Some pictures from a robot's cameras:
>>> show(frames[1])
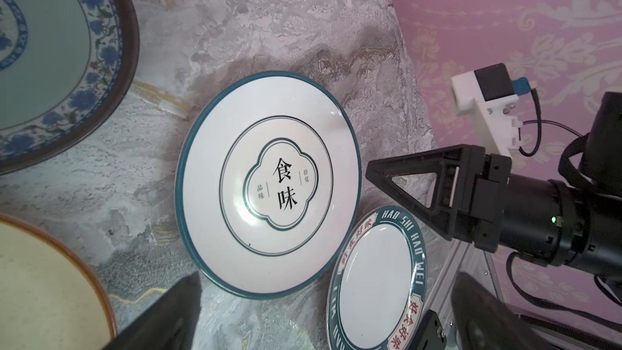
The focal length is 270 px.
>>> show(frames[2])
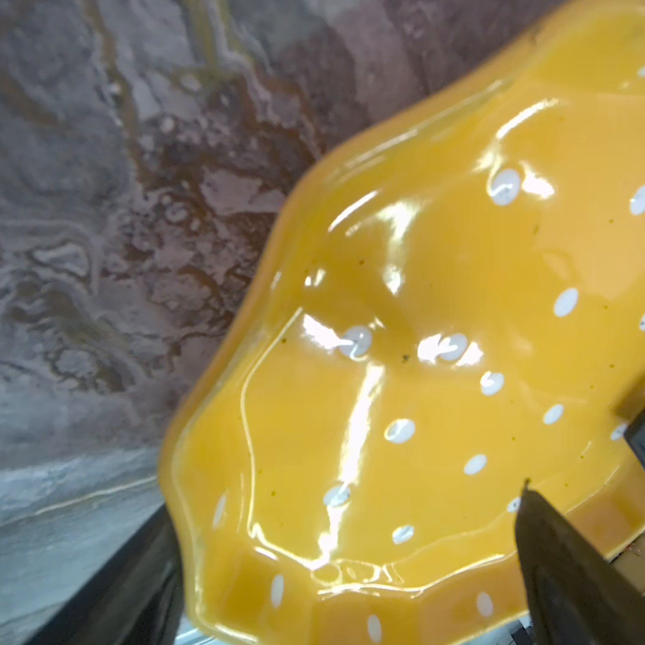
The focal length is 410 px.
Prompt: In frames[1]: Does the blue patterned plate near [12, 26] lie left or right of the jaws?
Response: left

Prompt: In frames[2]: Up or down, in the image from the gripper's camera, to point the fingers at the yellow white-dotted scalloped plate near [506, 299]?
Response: up

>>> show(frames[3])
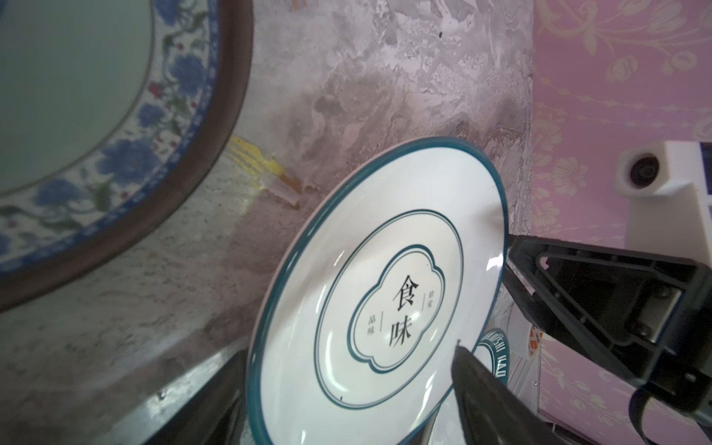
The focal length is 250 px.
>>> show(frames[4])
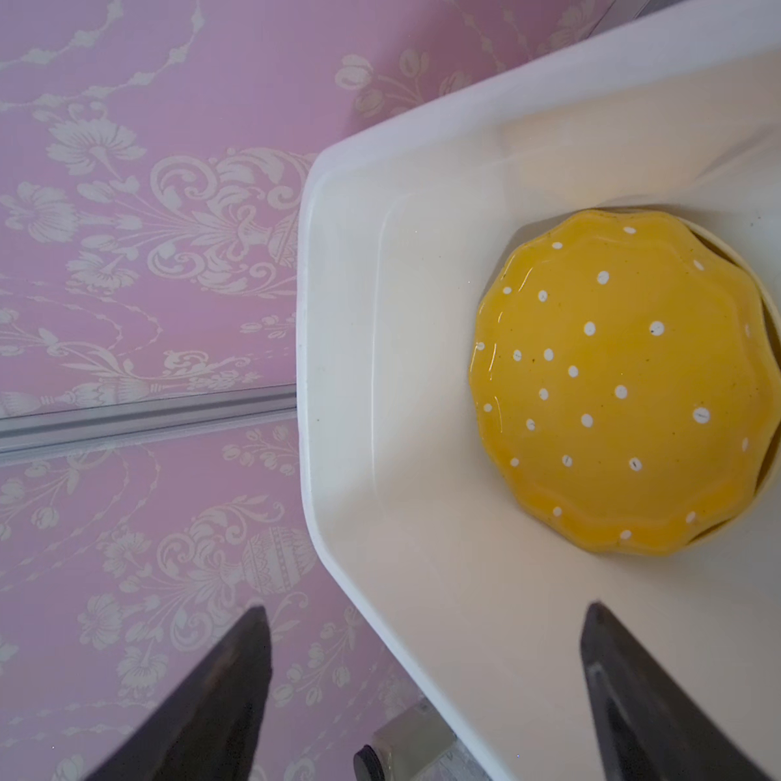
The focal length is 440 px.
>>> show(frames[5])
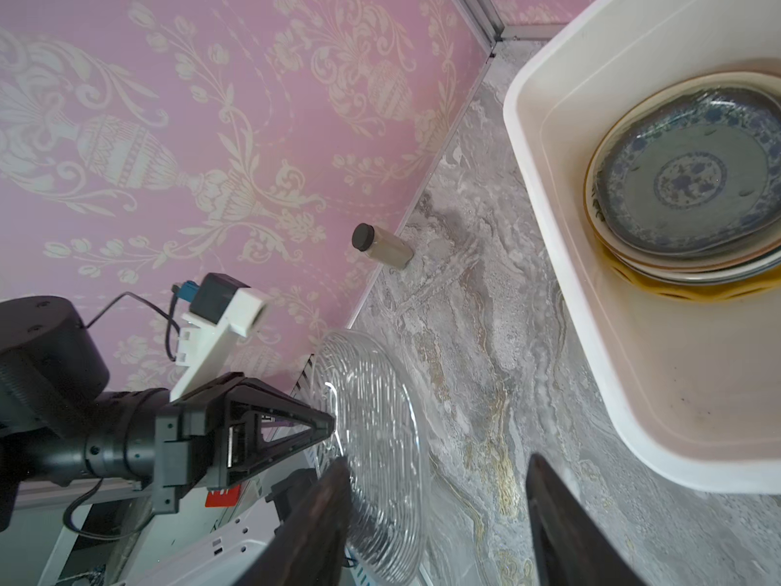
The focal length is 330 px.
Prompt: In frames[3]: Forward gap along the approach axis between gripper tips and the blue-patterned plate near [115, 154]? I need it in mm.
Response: 10

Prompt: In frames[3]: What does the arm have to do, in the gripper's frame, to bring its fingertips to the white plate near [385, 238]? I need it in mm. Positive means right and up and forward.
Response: [18, 22, 49]

